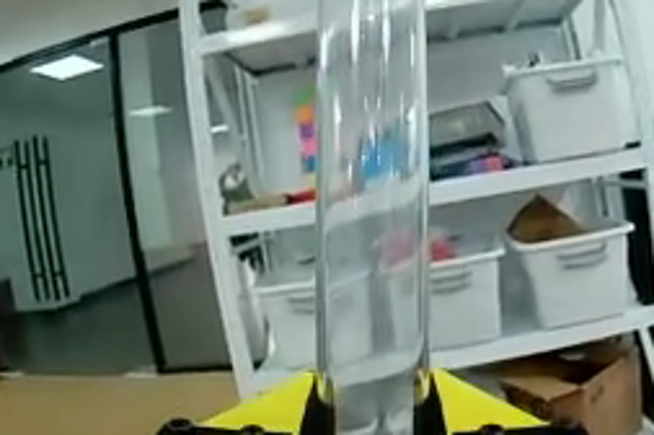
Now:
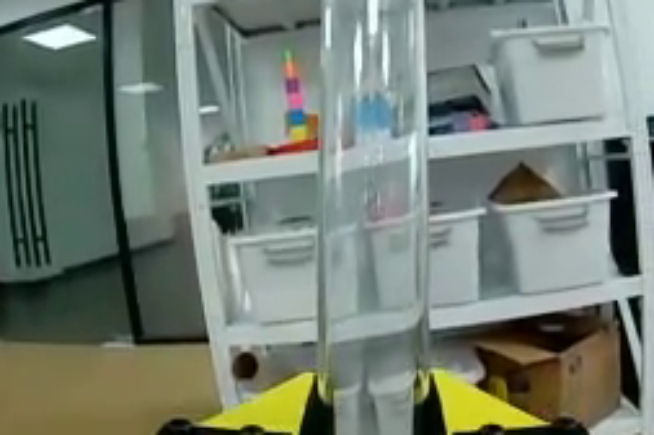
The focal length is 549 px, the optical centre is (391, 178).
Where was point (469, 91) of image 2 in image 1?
[483, 129]
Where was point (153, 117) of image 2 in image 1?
[165, 143]
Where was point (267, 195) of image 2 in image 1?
[287, 238]
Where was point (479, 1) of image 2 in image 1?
[489, 29]
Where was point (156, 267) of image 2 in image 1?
[175, 295]
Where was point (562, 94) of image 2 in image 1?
[577, 128]
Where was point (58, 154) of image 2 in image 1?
[72, 187]
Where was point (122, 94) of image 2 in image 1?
[132, 120]
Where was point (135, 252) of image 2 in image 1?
[153, 277]
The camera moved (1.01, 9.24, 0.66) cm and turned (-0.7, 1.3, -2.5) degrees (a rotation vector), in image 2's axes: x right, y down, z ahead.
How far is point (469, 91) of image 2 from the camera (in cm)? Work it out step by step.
In image 1: (483, 129)
Lens distortion: small
With the camera's turn undone = (483, 129) rotated by (0.7, -1.3, 2.5) degrees = (473, 126)
Disparity in y = 126 - 91 = 35 px
Pixels from centre = 126 - 178 = -52 px
Depth = (focal length * move down - pixels from centre * move ahead) / disparity = (549 * 9.24 - (-52) * 0.66) / 35 = (5072.76 - (-34.32)) / 35 = 5107.08 / 35 = 145.9 cm
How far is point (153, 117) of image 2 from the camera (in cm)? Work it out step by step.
In image 1: (165, 143)
Lens distortion: too large to triangulate
Estimated depth: about 309.9 cm
